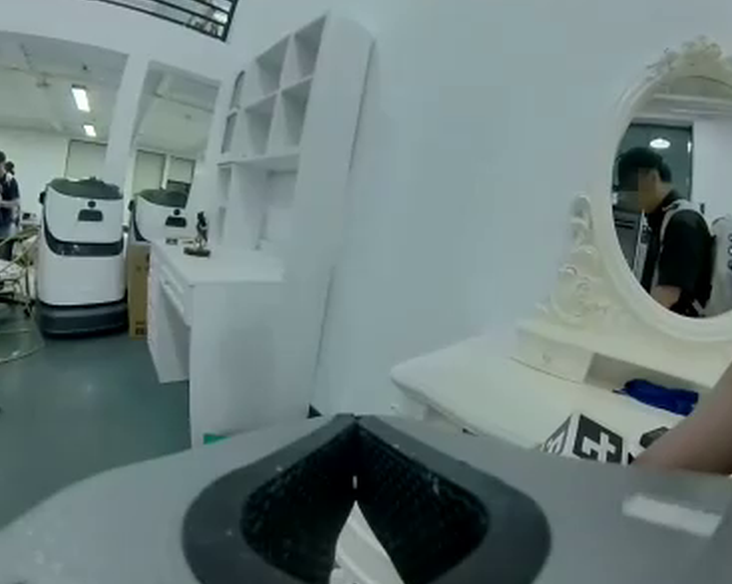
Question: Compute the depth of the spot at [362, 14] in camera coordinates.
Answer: The depth is 1.148 meters.

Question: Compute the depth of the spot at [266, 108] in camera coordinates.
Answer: The depth is 1.335 meters.

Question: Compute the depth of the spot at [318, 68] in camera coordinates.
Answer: The depth is 0.986 meters.

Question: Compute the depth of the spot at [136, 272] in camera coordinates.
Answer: The depth is 1.755 meters.

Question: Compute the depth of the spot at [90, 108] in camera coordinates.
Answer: The depth is 2.768 meters.

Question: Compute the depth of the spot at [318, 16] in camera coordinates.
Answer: The depth is 0.969 meters.

